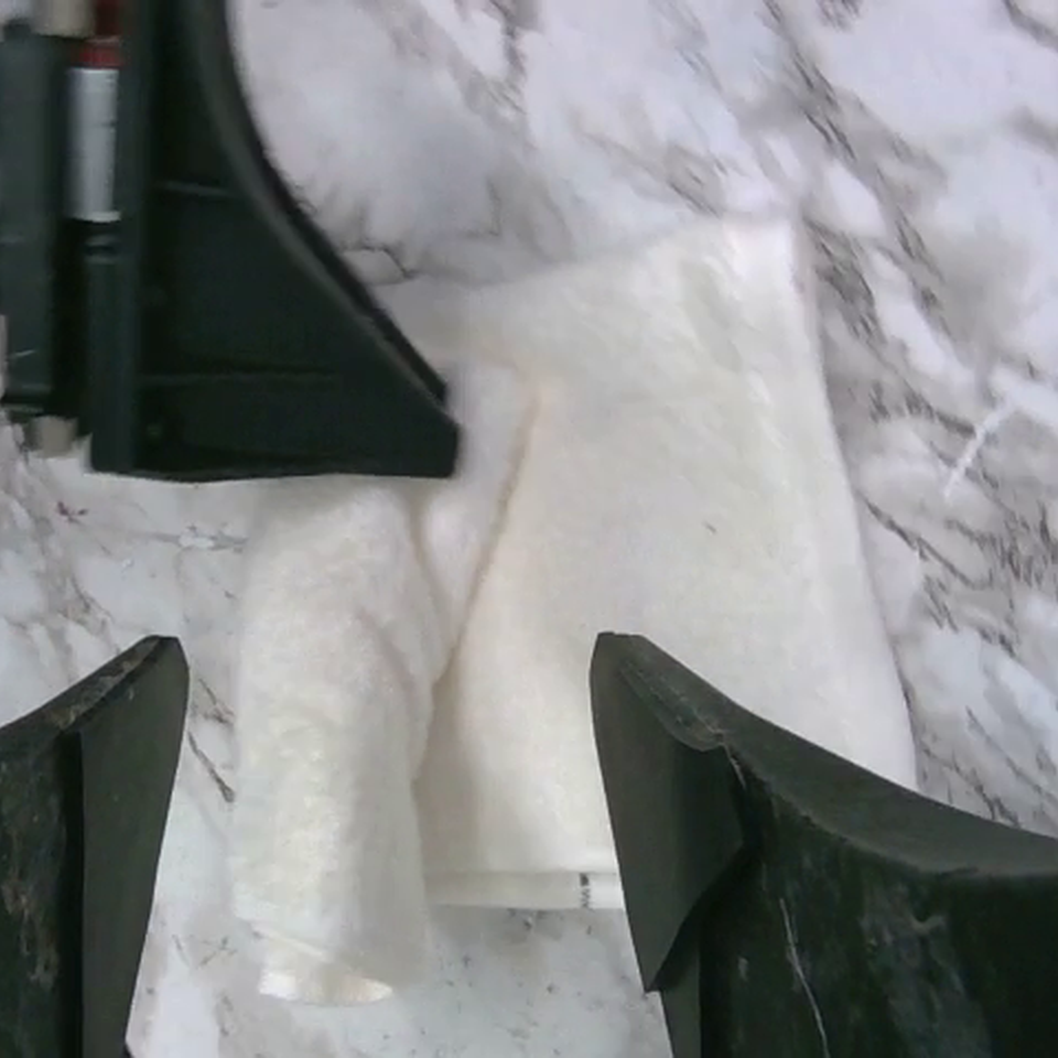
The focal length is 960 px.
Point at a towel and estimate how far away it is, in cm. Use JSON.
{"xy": [644, 508], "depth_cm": 24.2}
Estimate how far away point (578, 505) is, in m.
0.248
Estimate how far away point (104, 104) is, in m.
0.179
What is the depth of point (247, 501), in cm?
30.4
